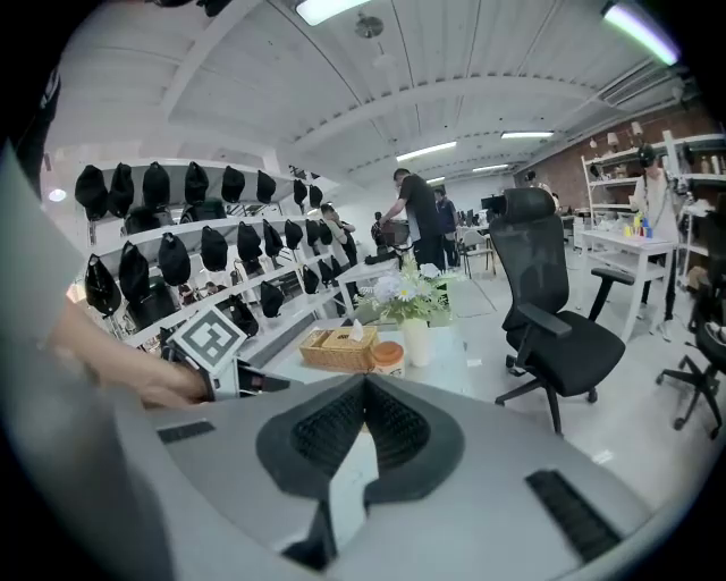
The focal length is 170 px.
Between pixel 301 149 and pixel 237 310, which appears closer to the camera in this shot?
pixel 237 310

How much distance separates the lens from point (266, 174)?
1.082 metres

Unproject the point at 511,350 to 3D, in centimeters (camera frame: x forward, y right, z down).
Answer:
(112.6, 119.7, 47.9)

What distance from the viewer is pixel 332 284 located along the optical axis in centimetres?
219.4

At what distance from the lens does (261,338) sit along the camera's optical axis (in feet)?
3.512

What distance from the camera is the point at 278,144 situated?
6.131 ft

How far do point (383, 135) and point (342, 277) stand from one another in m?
2.961

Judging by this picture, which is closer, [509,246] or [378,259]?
[509,246]

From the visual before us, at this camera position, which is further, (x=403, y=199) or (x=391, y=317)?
(x=403, y=199)

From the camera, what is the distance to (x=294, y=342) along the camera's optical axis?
6.673ft

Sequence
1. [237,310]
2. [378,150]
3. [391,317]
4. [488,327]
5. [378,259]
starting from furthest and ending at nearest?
[378,150], [378,259], [488,327], [237,310], [391,317]

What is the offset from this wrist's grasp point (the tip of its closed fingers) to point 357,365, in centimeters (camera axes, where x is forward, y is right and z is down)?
(44.5, -2.0, 19.6)

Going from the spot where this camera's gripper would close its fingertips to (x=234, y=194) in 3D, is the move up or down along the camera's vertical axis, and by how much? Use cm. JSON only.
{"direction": "up", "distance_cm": 70.2}

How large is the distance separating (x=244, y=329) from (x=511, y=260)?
4.956ft

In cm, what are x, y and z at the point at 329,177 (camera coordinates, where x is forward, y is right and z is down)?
(336.6, -80.6, -254.6)

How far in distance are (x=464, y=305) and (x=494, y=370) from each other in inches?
45.04

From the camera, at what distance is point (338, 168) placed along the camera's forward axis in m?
3.632

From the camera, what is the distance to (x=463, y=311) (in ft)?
6.298

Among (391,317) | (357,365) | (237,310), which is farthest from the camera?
(237,310)

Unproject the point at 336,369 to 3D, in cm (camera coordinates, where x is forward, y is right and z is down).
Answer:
(59.4, -10.8, 28.4)

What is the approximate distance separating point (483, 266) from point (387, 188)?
377.2cm

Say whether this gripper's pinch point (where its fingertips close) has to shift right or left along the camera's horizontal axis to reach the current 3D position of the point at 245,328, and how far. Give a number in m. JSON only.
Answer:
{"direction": "left", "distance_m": 0.717}

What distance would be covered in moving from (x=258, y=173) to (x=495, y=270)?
3540mm

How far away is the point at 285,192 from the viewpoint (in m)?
1.721

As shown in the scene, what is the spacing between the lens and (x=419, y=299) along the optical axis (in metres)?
0.346

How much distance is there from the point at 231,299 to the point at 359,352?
869 millimetres

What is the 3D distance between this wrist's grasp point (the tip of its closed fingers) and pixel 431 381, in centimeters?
40.9
